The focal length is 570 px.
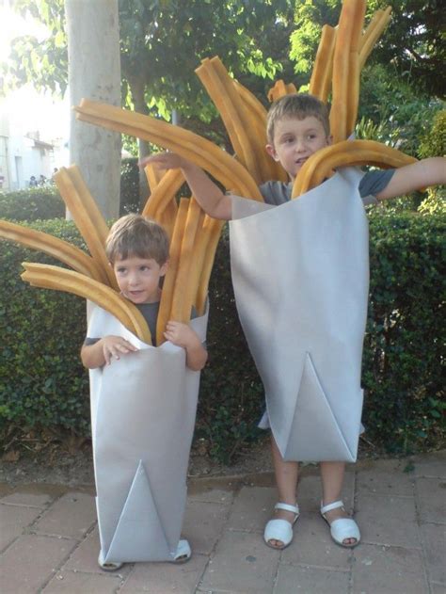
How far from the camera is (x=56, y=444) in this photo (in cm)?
322

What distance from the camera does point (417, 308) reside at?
295 cm

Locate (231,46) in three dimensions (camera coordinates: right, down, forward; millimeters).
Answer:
(138, -3851, 8844)

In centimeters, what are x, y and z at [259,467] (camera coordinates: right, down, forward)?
(19, 91, 308)

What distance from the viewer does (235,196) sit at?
2.17 m

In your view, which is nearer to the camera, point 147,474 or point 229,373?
point 147,474

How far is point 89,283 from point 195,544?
47.5 inches

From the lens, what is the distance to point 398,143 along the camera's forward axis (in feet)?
46.4

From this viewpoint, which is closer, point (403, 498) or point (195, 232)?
point (195, 232)

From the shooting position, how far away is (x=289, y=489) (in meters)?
2.51

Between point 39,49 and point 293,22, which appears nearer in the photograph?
point 39,49

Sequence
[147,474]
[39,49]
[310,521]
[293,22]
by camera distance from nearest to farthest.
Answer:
[147,474]
[310,521]
[39,49]
[293,22]

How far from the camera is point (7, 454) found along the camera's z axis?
3195 millimetres

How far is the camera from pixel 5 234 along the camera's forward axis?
2.25 meters

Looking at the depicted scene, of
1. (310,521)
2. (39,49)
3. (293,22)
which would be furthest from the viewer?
(293,22)

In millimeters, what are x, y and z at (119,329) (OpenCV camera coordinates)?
(-379, 120, 2098)

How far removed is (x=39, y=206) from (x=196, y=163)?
4692 mm

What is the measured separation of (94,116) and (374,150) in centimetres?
106

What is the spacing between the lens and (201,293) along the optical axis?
230 cm

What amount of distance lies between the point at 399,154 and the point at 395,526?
5.23 feet

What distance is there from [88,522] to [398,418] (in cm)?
168

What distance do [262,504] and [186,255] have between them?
129 cm

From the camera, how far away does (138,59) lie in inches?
332
